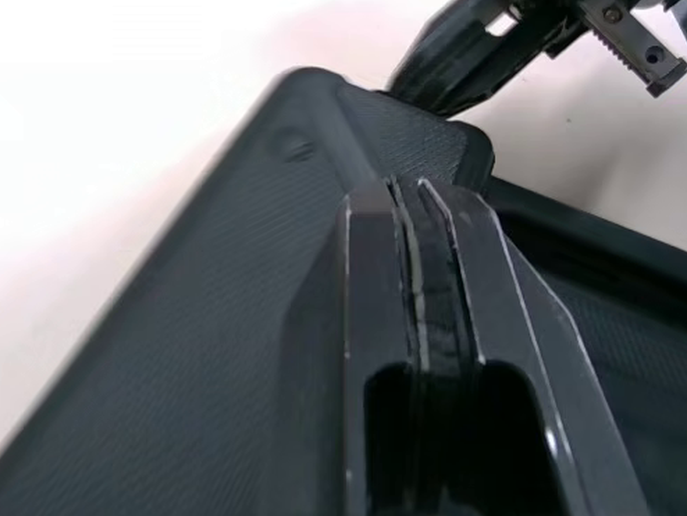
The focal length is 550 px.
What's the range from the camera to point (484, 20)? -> 185 mm
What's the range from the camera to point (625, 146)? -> 288 mm
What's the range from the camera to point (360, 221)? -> 74 mm
